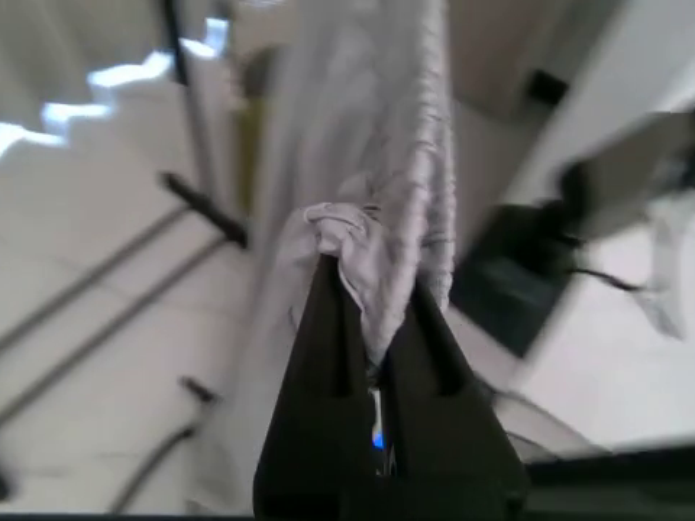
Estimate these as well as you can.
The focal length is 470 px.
### How much extra depth does the point at 213,196 have over the point at 123,486 in meters? No need to be exact. Digits only.
0.4

### Given the point at 475,26 and the point at 561,395, return the one closer to the camera.
point at 561,395

### does the point at 689,230 exceed 0.8 meters in distance from the camera
yes

### From where the camera stands, is the point at 180,168 or the point at 692,379 closer?
point at 692,379

